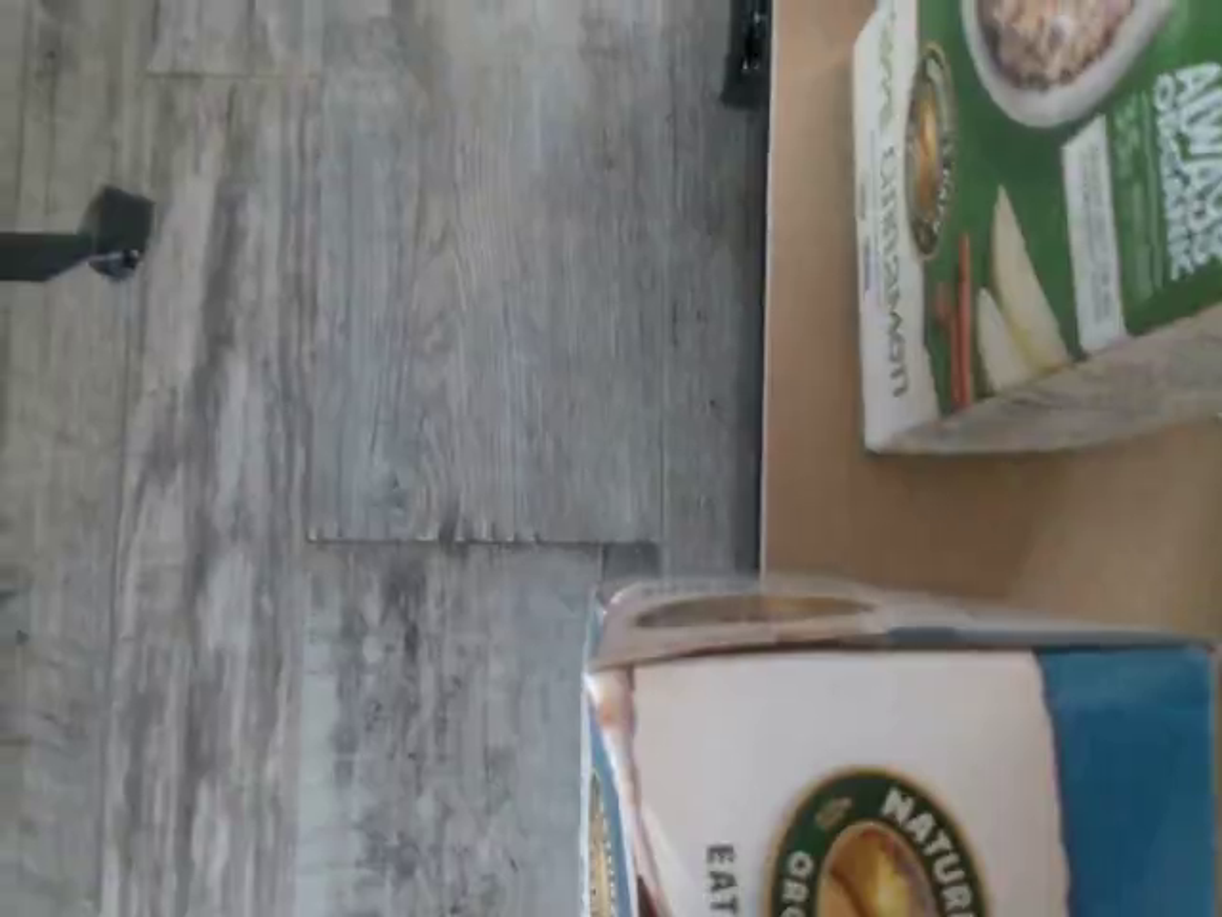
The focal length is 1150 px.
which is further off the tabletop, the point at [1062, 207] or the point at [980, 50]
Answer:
point at [1062, 207]
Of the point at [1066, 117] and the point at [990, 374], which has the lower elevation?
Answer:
point at [990, 374]
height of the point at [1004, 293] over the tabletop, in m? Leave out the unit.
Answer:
0.125
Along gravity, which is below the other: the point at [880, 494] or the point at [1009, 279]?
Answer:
point at [880, 494]
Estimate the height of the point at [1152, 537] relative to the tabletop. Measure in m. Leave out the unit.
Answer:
0.000
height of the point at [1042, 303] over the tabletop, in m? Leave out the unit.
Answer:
0.141
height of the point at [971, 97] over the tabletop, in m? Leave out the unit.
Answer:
0.113
